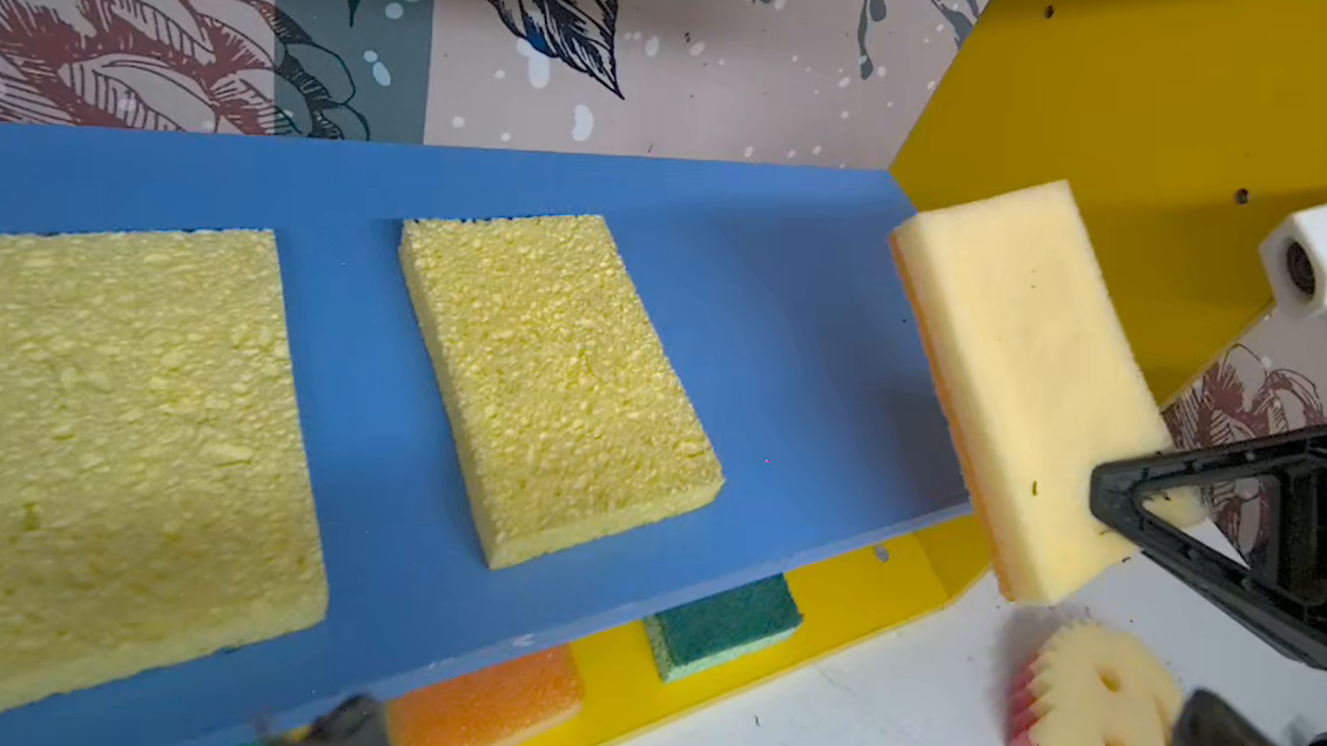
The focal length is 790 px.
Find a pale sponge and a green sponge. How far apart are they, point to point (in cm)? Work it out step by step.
Pale sponge: at (102, 548), depth ≈ 17.9 cm
Green sponge: at (698, 636), depth ≈ 36.0 cm
Gap across the image ≈ 15.1 cm
Depth gap = 36.0 - 17.9 = 18.1 cm
Distance = √(gap across the image² + depth gap²) = √(15.1² + 18.1²) = 23.6 cm
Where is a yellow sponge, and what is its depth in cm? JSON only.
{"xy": [1050, 405], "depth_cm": 25.4}
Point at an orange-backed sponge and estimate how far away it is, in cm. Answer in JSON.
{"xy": [463, 719], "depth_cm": 29.9}
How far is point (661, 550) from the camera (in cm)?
25.2
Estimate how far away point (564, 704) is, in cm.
31.9
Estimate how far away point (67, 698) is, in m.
0.171
